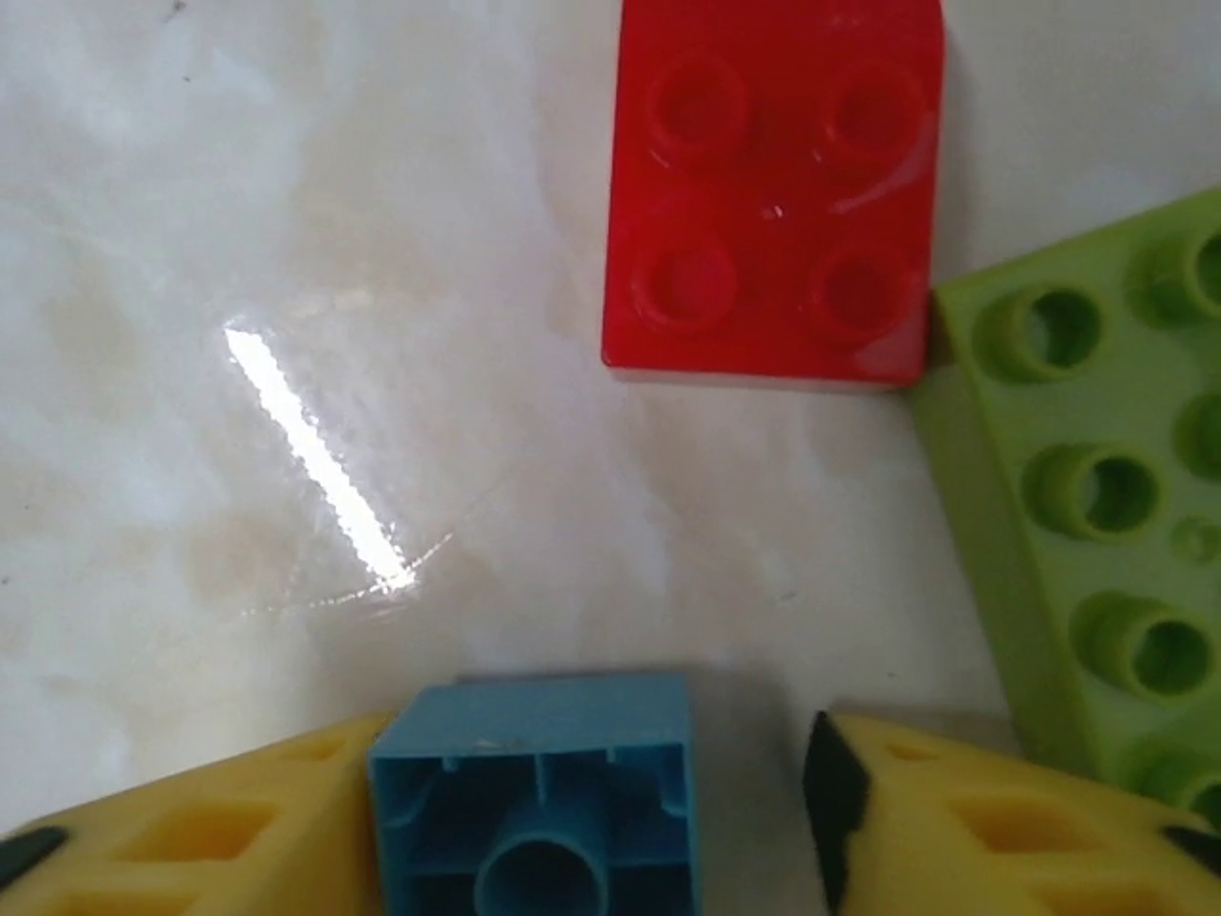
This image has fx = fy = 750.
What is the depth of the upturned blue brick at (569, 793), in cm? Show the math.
Real size ~ 3.3 cm
Edges: (372, 793), (695, 793)
Apparent size = 695 - 372 = 323 px
Distance from the camera = focal length * real size / apparent size = 750 * 3.3 / 323 = 7.7 cm
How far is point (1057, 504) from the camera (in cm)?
7.1
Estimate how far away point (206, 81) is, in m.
0.094
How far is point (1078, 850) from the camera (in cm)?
6.3
